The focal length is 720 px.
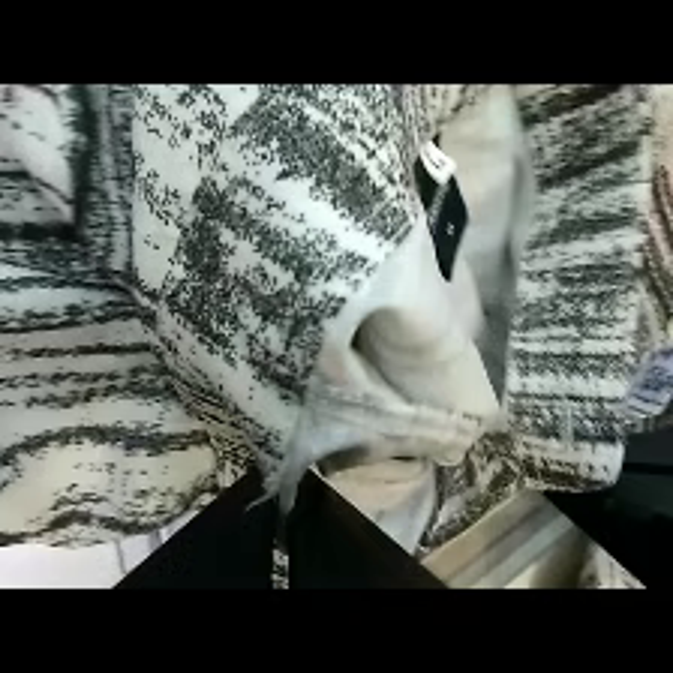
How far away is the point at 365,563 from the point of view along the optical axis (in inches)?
4.24
